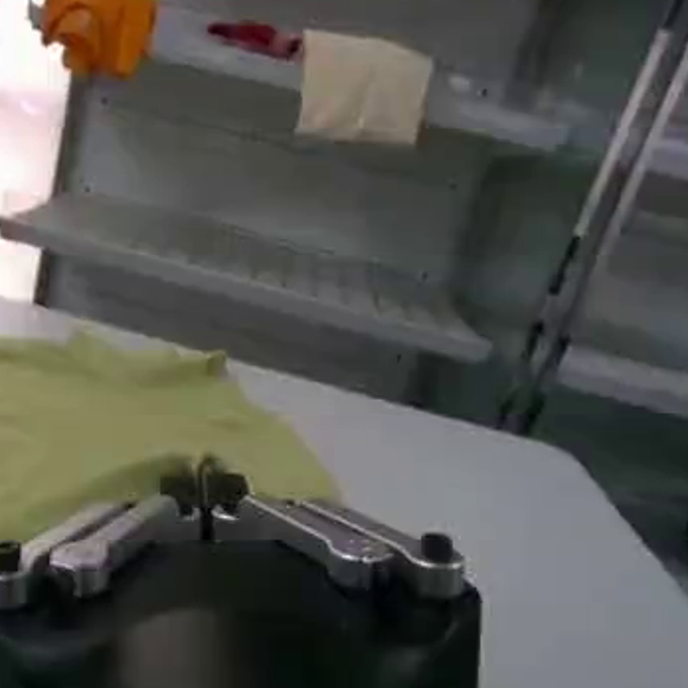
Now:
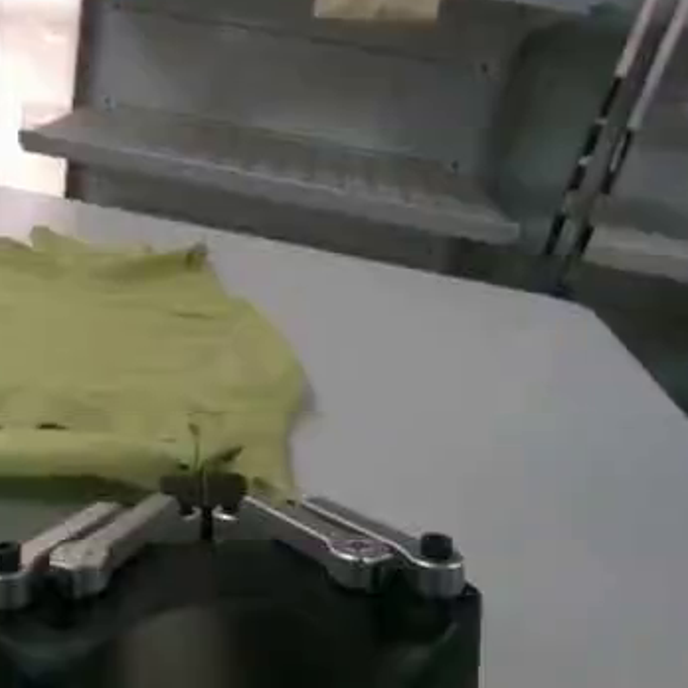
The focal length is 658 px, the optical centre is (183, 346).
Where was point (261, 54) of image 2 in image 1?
[242, 159]
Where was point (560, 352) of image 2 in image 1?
[551, 507]
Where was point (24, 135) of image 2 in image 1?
[2, 222]
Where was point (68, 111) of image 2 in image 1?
[47, 200]
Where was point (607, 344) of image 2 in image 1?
[596, 497]
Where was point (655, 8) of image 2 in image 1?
[618, 155]
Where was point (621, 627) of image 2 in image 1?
out of view
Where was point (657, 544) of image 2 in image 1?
out of view
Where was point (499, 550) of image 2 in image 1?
out of view
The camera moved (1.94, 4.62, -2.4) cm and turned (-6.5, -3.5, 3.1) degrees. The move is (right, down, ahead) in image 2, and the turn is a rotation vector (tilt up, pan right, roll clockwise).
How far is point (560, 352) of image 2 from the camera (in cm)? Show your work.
Match in image 1: (551, 507)
Lens distortion: small
Without the rotation = (551, 507) rotated by (6.5, 3.5, -3.1) degrees = (604, 413)
Shift in y = 413 - 352 = 61 px
Pixels from centre = 413 - 346 = 67 px
Depth = (focal length * move down - pixels from centre * move ahead) / shift = (658 * 4.62 - 67 * (-2.4)) / 61 = (3039.96 - (-160.8)) / 61 = 3200.76 / 61 = 52.5 cm
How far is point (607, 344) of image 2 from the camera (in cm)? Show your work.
Match in image 1: (596, 497)
Lens distortion: small
Without the rotation = (596, 497) rotated by (6.5, 3.5, -3.1) degrees = (652, 401)
Shift in y = 401 - 344 = 57 px
Pixels from centre = 401 - 346 = 55 px
Depth = (focal length * move down - pixels from centre * move ahead) / shift = (658 * 4.62 - 55 * (-2.4)) / 57 = (3039.96 - (-132)) / 57 = 3171.96 / 57 = 55.6 cm
